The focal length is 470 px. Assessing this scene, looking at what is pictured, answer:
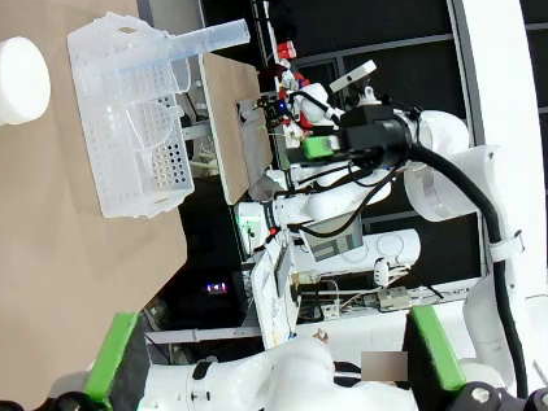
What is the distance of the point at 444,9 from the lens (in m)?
4.204

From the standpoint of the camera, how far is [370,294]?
4.847m

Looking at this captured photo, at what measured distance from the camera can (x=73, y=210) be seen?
55.7 cm

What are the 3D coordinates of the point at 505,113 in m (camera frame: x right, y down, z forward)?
(2.270, -0.893, 4.151)

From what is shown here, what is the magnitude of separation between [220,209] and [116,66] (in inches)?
51.68

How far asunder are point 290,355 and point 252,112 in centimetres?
180.5

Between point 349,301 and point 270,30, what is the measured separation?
2.861 metres

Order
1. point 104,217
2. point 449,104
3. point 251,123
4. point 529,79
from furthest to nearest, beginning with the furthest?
1. point 449,104
2. point 529,79
3. point 251,123
4. point 104,217

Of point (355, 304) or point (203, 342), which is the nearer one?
point (203, 342)

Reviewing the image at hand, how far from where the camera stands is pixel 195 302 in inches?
108.94

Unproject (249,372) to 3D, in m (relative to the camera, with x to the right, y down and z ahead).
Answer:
(-0.042, 0.289, 0.775)

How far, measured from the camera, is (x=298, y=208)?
187.6 cm

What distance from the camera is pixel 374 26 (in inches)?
173.71

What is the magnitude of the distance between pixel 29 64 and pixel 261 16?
13.523ft

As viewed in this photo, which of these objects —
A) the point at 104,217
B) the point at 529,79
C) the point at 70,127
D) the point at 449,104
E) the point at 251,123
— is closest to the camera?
the point at 70,127

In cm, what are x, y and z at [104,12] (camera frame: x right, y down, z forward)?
(-28.6, -32.3, 70.6)

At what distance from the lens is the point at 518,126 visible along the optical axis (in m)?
4.149

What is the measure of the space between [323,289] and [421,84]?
2.319m

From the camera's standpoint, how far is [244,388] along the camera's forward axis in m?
0.757

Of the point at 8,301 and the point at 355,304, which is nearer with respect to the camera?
the point at 8,301

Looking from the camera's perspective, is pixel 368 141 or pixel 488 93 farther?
pixel 488 93

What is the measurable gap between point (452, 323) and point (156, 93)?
4304 millimetres

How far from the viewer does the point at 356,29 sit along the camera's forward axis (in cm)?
445.7
